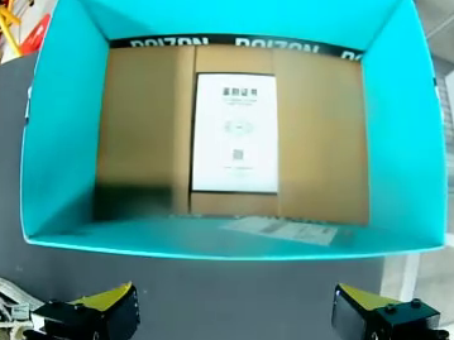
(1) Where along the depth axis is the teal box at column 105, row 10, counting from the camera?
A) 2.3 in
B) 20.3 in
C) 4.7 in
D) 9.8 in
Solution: D)
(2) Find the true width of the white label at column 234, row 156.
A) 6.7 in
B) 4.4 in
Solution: B)
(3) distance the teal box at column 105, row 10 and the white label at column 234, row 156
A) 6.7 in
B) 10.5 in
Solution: B)
